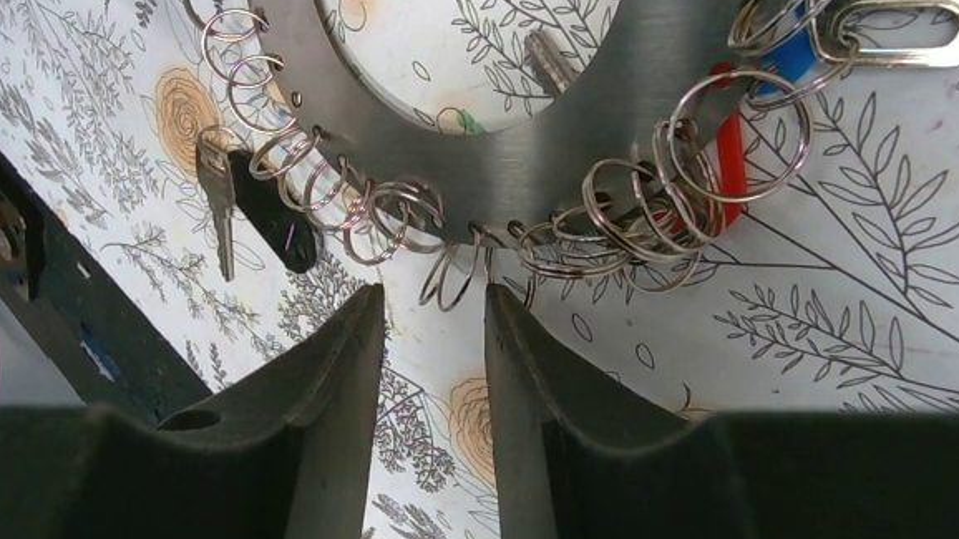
1. How far does the arm still need to advance before the fingertips are even with the silver key located at (211, 158)?
0.072 m
2. Is the target, the silver key located at (211, 158), left or right of where the fingers are?
left
